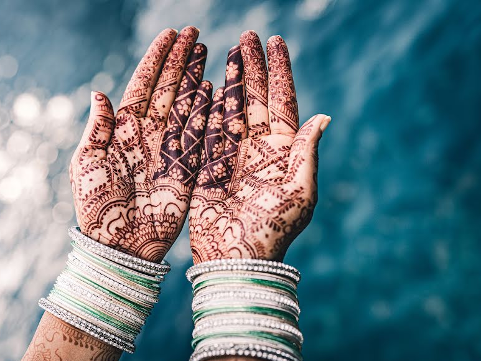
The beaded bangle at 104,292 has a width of seven centimetres.
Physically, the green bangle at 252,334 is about six centimetres in length.
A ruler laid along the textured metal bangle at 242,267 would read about seven centimetres.
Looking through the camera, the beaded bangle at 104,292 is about thirty-five centimetres away.
